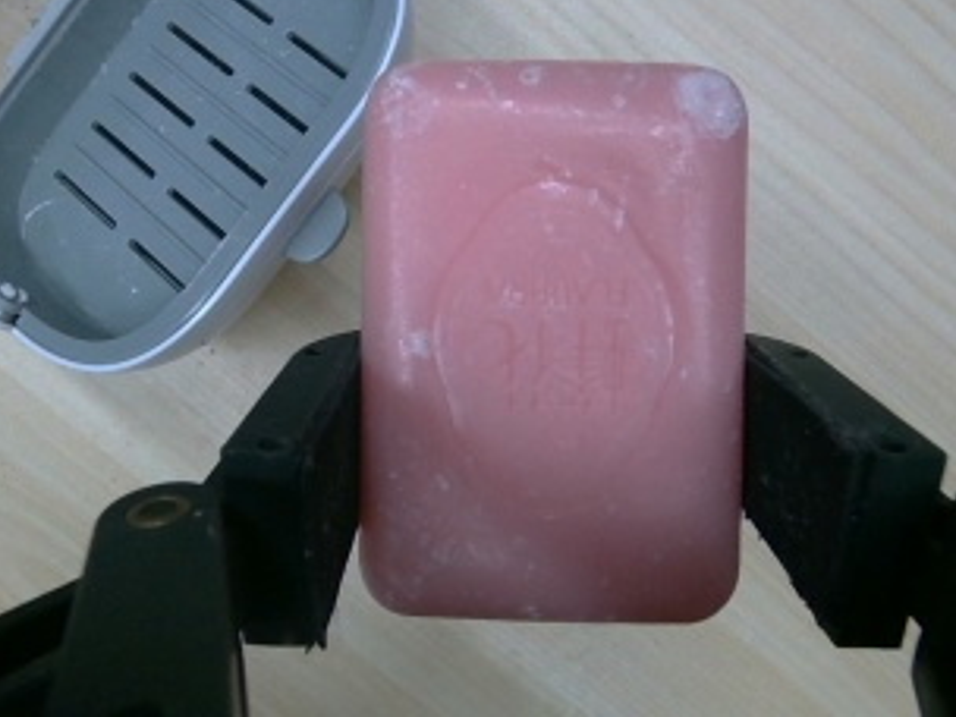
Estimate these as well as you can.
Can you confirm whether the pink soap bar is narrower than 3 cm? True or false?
False

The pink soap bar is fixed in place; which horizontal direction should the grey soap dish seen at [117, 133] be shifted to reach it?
Right

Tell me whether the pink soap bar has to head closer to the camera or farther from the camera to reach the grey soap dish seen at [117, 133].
Farther

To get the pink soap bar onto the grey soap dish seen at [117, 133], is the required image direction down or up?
Up

